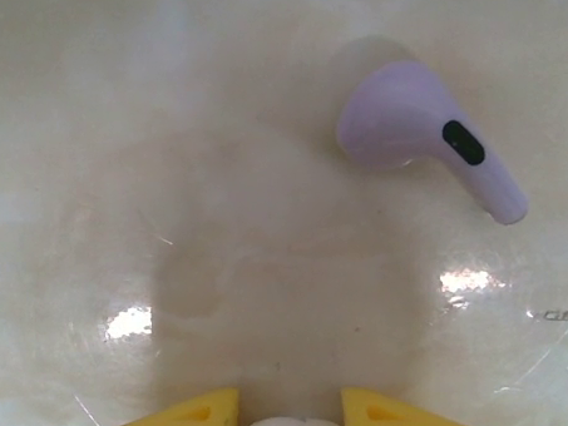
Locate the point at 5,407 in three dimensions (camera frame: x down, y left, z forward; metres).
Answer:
(0.038, 0.054, 0.093)

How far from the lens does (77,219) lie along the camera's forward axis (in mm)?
83

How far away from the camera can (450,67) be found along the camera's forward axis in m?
0.075

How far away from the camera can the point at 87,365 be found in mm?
90

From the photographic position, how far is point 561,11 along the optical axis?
0.073 meters

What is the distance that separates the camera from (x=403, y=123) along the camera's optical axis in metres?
0.067

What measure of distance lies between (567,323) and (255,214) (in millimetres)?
58

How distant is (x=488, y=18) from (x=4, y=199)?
82mm

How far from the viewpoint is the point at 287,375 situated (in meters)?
0.090

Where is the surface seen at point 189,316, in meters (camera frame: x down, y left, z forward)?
(0.018, 0.017, 0.087)

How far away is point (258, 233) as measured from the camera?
8.3 cm

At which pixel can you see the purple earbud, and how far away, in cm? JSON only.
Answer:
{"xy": [425, 134], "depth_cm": 6.6}

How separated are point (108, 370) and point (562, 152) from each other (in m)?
0.087

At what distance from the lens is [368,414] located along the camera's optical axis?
3.10 inches
